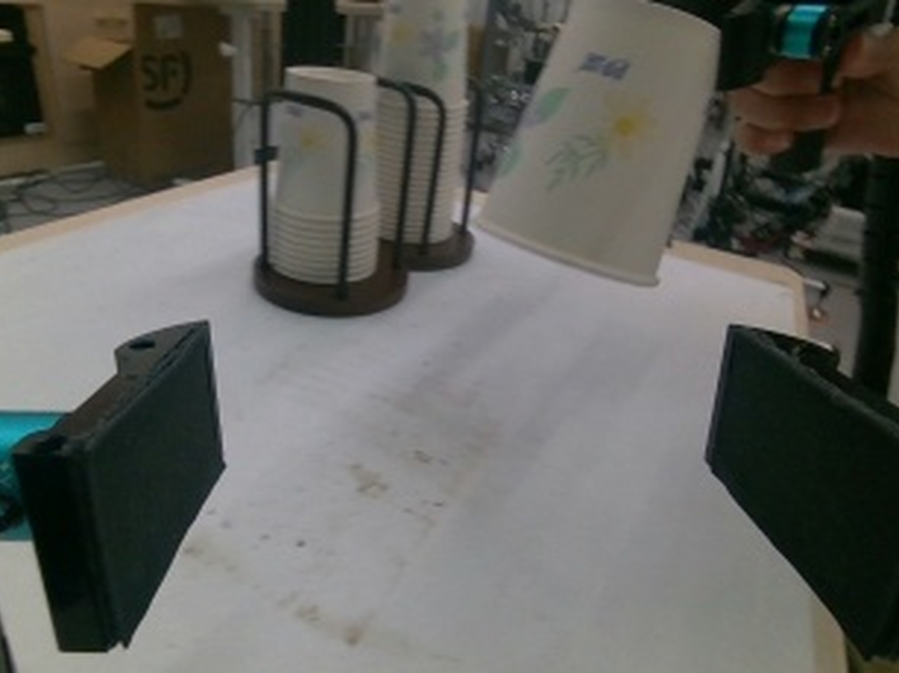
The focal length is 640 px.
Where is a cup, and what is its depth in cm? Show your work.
Location: (581, 203)
Edge pixels: (528, 107), (693, 159)
Size in pixels = sqrt((693 - 528)^2 + (159 - 107)^2) = 173 px
Real size ≈ 5.6 cm
Distance from the camera = focal length * real size / size in pixels = 640 * 5.6 / 173 = 20.7 cm
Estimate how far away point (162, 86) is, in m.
2.463
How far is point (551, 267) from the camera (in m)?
0.516
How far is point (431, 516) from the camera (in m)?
0.260
